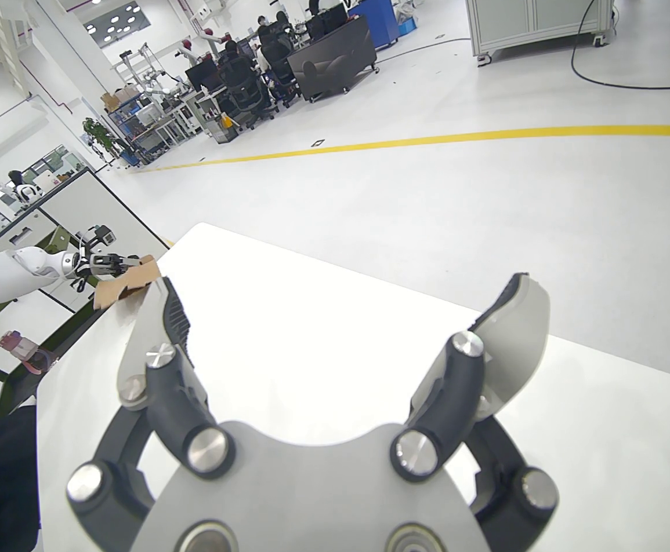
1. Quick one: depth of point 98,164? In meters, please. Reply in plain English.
5.54 m or so.
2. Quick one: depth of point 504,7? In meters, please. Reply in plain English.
1.92 m or so.
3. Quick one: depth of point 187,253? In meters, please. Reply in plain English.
0.73 m or so.
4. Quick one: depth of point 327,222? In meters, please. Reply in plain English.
1.70 m or so.
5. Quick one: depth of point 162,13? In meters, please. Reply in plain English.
5.81 m or so.
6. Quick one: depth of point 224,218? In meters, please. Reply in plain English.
2.32 m or so.
